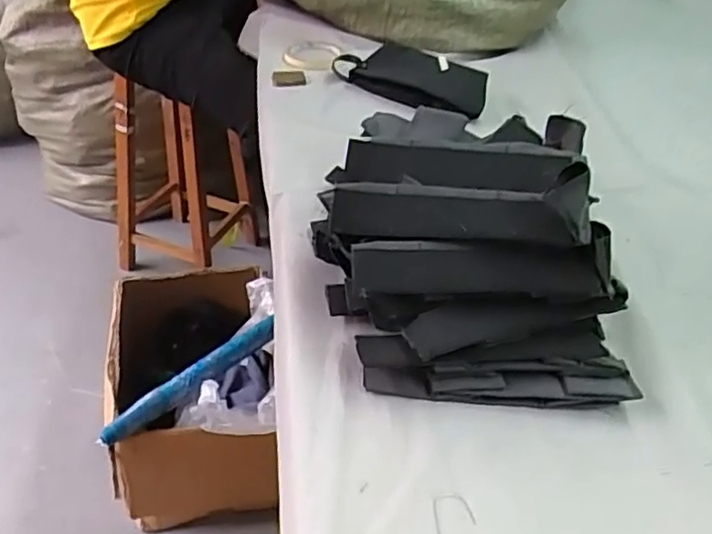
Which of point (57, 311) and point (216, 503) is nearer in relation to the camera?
point (216, 503)

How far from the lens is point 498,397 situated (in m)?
0.49

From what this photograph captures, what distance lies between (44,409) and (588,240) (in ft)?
4.10

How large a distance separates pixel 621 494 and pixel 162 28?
112.5 cm

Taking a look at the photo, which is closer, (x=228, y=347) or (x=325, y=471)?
(x=325, y=471)

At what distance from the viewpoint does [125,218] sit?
1.72 metres

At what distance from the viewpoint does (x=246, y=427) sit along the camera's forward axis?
998 mm

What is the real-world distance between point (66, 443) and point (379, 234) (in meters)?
1.04

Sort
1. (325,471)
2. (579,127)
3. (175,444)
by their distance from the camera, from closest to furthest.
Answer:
(325,471) → (579,127) → (175,444)

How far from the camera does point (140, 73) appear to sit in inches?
50.95

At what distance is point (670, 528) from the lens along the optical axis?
1.382 ft

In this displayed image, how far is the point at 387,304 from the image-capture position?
20.03 inches

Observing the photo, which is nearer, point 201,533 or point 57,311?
point 201,533

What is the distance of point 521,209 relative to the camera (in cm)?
53.1

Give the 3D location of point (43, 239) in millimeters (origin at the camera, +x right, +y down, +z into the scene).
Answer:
(-901, -81, 1839)

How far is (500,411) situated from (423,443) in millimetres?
68

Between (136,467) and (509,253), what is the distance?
0.78 m

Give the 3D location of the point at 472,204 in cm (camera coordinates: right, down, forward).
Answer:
(9.4, -5.0, 53.5)

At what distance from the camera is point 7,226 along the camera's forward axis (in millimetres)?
1860

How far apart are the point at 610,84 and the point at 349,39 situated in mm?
418

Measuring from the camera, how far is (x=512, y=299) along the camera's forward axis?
1.679 feet

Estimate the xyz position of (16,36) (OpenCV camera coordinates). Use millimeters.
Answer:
(-886, -604, 1662)

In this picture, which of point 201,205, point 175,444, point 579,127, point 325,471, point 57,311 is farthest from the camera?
point 201,205
